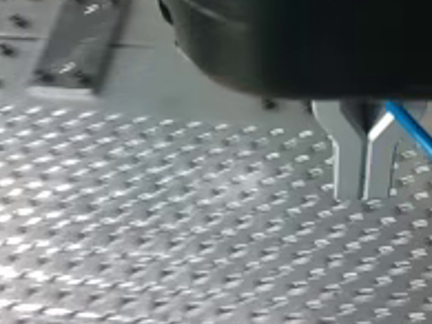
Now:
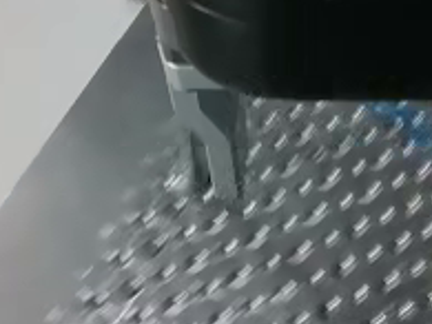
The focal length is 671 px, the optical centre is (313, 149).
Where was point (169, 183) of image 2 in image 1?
out of view
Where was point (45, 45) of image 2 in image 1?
out of view
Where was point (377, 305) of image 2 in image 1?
out of view
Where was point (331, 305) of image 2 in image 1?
out of view
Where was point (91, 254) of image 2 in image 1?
out of view
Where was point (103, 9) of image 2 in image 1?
out of view
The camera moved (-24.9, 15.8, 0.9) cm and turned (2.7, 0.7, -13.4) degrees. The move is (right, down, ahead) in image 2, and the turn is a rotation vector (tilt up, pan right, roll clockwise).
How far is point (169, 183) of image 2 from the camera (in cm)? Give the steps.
In image 1: out of view, so can't triangulate
Estimated depth ≈ 31.3 cm
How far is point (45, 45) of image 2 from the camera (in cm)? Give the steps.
In image 1: out of view, so can't triangulate
Estimated depth ≈ 37.1 cm
